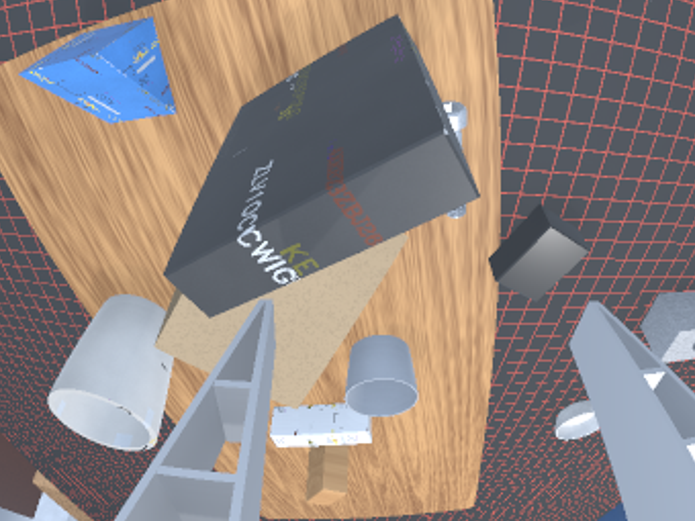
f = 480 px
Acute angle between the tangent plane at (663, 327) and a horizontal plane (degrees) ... 90 degrees
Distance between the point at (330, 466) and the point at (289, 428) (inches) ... 2 inches
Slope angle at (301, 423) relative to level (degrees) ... 89 degrees
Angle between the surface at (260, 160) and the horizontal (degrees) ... 90 degrees
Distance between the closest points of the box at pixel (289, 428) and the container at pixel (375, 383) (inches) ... 2 inches
